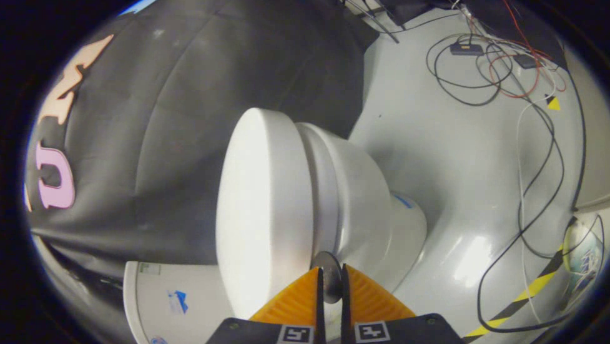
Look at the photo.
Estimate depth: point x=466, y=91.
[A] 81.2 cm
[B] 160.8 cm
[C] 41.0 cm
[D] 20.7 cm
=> C
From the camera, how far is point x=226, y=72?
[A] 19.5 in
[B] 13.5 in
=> A
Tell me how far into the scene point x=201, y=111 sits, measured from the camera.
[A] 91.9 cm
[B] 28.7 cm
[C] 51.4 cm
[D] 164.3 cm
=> C
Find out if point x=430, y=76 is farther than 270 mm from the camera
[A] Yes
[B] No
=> A
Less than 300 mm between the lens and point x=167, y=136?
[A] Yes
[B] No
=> B
